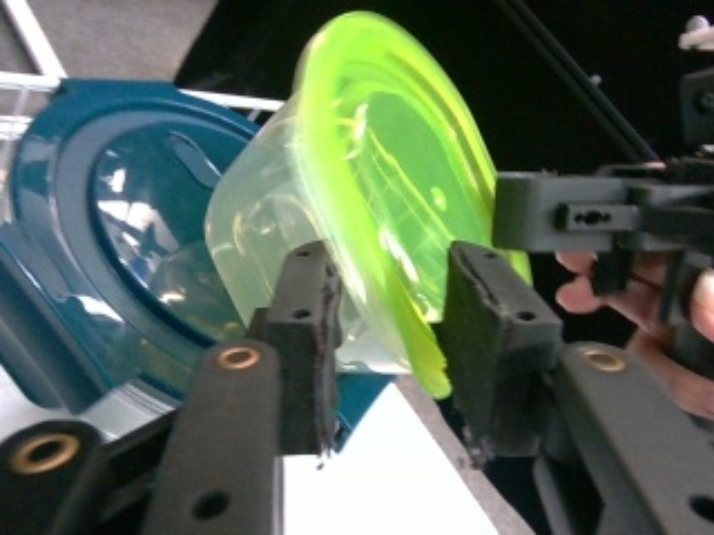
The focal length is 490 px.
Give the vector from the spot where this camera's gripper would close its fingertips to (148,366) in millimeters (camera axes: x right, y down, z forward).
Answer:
(-61, 18, 10)

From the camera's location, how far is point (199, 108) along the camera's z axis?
0.651 ft

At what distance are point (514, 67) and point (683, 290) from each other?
3.360ft

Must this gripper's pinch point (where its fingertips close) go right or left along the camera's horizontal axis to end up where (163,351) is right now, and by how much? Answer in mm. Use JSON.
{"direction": "left", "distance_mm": 59}

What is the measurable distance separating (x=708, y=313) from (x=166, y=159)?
0.20 m

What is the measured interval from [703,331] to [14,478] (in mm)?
202

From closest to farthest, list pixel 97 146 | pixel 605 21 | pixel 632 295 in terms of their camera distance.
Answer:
pixel 97 146
pixel 632 295
pixel 605 21

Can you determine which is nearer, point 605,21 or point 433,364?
point 433,364

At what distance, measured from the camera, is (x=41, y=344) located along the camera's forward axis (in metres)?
0.12

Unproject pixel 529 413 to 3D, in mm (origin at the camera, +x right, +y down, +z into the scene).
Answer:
(28, 24, 80)

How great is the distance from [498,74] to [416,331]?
3.635ft

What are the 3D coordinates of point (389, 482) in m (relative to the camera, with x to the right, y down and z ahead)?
(0.034, 0.230, 0.516)

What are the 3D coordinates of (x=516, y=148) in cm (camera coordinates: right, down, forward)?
(35.6, -26.7, 109.0)

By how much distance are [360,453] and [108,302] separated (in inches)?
17.11

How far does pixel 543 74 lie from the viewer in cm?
104.4

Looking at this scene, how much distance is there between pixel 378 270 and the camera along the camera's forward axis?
0.10m

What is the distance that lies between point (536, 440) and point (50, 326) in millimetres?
109

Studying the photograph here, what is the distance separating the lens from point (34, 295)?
4.47 inches

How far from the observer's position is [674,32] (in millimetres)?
937

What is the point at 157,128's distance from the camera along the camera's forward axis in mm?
175

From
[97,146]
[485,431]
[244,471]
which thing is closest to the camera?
[244,471]

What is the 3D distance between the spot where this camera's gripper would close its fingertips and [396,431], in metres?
0.49

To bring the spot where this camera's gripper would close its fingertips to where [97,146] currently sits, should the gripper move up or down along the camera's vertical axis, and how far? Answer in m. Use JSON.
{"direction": "up", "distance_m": 0.047}

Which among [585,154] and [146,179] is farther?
[585,154]

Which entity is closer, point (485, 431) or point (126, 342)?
point (485, 431)

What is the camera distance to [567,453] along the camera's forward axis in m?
0.07

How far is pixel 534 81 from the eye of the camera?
3.454ft
